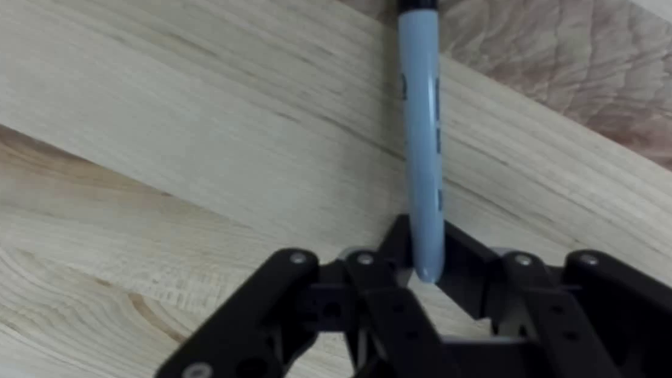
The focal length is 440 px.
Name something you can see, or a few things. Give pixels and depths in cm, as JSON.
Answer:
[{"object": "pen", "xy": [423, 139], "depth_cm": 13.9}]

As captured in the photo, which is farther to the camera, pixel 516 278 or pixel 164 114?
pixel 164 114

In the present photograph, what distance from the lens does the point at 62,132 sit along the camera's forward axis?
0.154 m

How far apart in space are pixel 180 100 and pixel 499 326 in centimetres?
12.2

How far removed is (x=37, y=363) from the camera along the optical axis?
17.6 centimetres

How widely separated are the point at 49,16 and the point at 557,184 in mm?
184

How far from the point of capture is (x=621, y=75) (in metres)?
0.156

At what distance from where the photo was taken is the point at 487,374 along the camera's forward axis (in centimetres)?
8.6

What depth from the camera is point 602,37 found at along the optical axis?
15.3 centimetres

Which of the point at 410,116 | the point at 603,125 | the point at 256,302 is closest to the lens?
the point at 256,302

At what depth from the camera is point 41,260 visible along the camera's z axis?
0.165 meters

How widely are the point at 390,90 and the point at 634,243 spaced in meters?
0.114

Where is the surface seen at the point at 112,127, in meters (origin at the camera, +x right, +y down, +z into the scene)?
(-0.077, -0.021, 0.154)

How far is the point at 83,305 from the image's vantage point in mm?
170

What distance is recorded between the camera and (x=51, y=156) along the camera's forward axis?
15.6cm

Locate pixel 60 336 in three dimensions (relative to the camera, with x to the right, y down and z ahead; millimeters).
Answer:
(-107, 58, 173)

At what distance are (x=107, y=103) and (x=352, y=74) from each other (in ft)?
0.275
